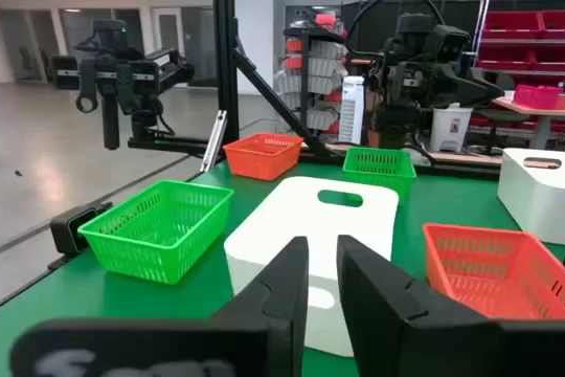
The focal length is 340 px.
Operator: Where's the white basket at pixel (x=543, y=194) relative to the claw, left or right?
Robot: right
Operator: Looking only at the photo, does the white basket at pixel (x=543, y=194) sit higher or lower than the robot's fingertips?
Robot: Higher
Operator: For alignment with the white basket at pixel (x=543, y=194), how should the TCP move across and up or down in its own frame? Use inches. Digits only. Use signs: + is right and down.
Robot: (12.4, 3.9)
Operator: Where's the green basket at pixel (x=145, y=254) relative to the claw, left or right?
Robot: left
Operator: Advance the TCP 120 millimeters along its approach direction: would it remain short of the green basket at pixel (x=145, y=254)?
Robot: Yes
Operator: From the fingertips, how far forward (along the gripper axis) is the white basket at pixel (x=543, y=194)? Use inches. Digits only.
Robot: 11.9
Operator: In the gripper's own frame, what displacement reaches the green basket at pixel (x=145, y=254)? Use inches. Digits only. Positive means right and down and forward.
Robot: (-6.1, 4.9, 7.8)
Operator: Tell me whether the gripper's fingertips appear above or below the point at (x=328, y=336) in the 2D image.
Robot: Above
